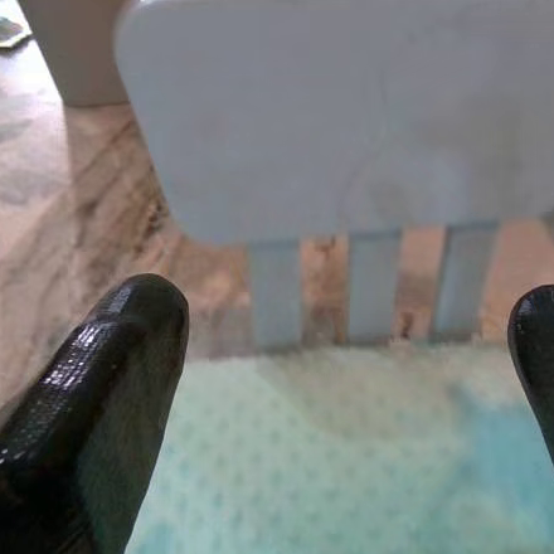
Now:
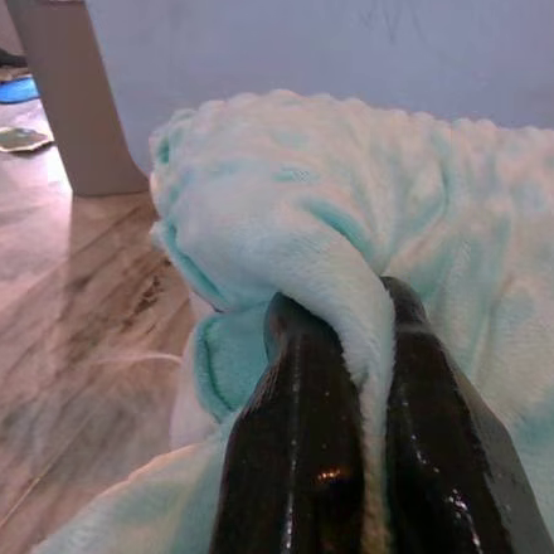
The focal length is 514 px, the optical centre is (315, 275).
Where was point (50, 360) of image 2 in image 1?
[76, 286]
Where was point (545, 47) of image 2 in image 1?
[494, 149]
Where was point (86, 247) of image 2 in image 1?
[87, 167]
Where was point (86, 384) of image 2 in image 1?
hidden
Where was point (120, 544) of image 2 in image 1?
out of view
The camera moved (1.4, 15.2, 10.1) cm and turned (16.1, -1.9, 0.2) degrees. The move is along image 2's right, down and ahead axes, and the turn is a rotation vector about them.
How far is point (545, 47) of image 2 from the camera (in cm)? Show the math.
In image 1: (494, 149)
Lens distortion: small
Without the rotation = (494, 149) rotated by (-16.1, 1.9, -0.2) degrees = (508, 295)
Disparity in y = 295 - 47 = 248 px
Pixels from centre = 295 - 275 = 20 px
Depth = (focal length * move down - pixels from centre * move ahead) / disparity = (514 * 15.2 - 20 * 10.1) / 248 = (7812.8 - 202) / 248 = 7610.8 / 248 = 30.7 cm
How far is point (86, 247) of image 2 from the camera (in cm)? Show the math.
In image 1: (87, 167)
Lens distortion: small
Without the rotation = (87, 167) rotated by (-16.1, 1.9, -0.2) degrees = (111, 314)
Disparity in y = 314 - 247 = 67 px
Pixels from centre = 314 - 275 = 39 px
Depth = (focal length * move down - pixels from centre * move ahead) / disparity = (514 * 15.2 - 39 * 10.1) / 67 = (7812.8 - 393.9) / 67 = 7418.9 / 67 = 110.7 cm
